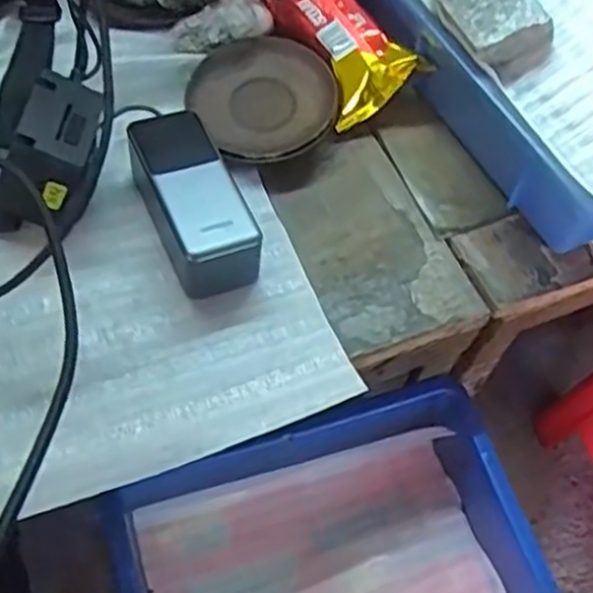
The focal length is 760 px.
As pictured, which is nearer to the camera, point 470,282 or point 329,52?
point 470,282

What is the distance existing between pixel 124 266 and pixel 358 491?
0.254 m

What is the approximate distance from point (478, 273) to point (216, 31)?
0.972ft

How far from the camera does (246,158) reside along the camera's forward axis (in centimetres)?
57.7

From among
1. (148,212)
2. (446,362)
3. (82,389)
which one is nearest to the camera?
(82,389)

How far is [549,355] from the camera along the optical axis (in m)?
1.221

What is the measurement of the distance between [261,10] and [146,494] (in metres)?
0.397

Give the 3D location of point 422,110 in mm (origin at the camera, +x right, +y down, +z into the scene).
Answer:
(105, -154, 629)

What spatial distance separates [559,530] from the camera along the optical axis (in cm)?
107.0

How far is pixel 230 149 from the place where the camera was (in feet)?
1.874

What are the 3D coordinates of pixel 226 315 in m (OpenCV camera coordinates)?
(-0.047, 0.013, 0.517)

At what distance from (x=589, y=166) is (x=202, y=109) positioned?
28.6 cm

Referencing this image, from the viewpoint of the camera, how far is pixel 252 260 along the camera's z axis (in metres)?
0.516

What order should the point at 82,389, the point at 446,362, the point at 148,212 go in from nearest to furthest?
1. the point at 82,389
2. the point at 148,212
3. the point at 446,362

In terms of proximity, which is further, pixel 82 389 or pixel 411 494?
pixel 411 494

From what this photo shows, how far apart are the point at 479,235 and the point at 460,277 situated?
0.154 feet

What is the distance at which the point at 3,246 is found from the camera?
531mm

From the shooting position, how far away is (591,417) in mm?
1029

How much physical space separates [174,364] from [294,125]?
219mm

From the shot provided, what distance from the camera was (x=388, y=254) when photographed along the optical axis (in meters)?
0.559

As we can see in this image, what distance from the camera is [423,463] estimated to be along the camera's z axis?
24.50 inches

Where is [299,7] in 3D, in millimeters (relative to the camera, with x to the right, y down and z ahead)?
(3, -238, 631)

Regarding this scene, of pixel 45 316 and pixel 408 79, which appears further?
pixel 408 79
